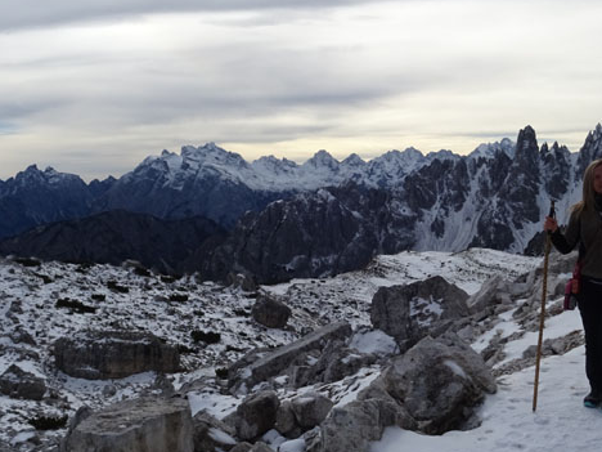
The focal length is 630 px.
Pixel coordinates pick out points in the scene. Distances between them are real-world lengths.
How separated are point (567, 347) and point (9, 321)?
26.6 meters

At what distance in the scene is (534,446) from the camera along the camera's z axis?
7274 millimetres

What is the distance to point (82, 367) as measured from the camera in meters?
26.3

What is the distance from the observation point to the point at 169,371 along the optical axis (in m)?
28.0

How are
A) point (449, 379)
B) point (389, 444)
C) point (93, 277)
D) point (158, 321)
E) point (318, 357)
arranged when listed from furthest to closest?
point (93, 277) → point (158, 321) → point (318, 357) → point (449, 379) → point (389, 444)

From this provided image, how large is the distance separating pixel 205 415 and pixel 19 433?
7.59 metres

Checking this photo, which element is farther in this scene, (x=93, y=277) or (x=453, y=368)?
(x=93, y=277)

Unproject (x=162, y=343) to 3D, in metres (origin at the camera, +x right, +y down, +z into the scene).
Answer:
(-6.24, 5.34, 28.29)

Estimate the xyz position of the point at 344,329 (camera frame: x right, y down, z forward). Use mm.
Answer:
(1992, 4782, 28605)

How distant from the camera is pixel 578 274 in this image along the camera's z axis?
8.18m

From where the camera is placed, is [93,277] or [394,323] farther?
[93,277]

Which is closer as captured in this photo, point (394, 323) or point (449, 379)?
point (449, 379)

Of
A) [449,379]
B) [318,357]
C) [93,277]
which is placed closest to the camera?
[449,379]

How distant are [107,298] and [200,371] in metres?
11.4

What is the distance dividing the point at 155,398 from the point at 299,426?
133 inches

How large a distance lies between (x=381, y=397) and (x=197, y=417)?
6450mm

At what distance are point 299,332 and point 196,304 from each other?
677 cm

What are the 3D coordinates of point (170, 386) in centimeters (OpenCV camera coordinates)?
(-502, 622, 2391)

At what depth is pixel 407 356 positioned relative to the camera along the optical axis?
398 inches

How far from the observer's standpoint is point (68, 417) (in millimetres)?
21184

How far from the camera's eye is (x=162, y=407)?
12.7m

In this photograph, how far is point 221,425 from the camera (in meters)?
14.0

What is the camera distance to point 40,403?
2241 centimetres
